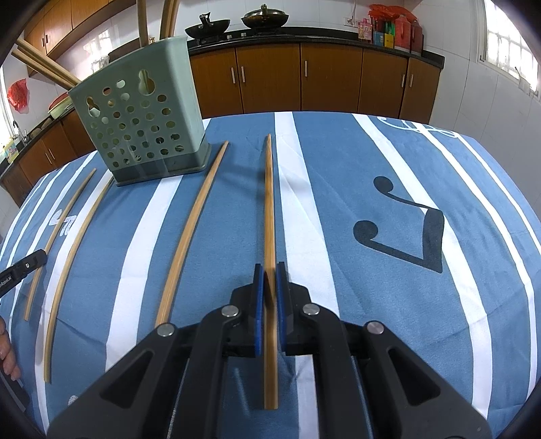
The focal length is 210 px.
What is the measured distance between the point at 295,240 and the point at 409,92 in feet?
5.535

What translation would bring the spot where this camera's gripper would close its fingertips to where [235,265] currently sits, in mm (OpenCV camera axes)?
(-24, -6, 8)

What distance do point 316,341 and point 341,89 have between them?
1461 mm

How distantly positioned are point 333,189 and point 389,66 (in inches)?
58.16

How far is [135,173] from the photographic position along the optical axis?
20.2cm

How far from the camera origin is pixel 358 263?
0.428ft

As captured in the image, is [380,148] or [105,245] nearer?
[105,245]

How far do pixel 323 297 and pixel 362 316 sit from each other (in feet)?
0.093

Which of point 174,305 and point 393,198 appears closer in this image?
point 174,305

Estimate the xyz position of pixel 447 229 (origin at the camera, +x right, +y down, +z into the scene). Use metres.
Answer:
(0.166, 0.008, 0.141)

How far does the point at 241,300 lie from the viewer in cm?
8.6

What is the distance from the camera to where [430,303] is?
10.3 centimetres

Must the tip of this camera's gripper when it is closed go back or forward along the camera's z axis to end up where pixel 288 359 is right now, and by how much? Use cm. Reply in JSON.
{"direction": "back", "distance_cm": 3.4}

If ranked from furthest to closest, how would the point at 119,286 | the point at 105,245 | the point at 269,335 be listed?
the point at 105,245 > the point at 119,286 > the point at 269,335

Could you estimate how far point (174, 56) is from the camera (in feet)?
0.384

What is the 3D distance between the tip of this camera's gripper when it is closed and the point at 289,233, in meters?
0.038

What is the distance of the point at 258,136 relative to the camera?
250mm

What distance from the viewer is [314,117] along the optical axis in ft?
0.937

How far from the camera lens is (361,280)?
0.123 meters

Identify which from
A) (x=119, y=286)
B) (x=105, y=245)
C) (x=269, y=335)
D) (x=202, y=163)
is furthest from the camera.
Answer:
(x=202, y=163)

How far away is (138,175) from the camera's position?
20.5 cm

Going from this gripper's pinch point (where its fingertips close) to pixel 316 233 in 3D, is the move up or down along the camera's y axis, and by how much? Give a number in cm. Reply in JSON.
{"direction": "up", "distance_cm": 2.7}

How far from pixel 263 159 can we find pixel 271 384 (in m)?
0.201

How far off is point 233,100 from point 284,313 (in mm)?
1350

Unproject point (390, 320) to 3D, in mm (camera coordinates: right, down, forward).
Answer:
(75, 62, 102)

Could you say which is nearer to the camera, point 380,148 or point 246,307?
point 246,307

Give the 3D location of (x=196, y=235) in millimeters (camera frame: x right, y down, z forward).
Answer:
(-57, 11, 155)
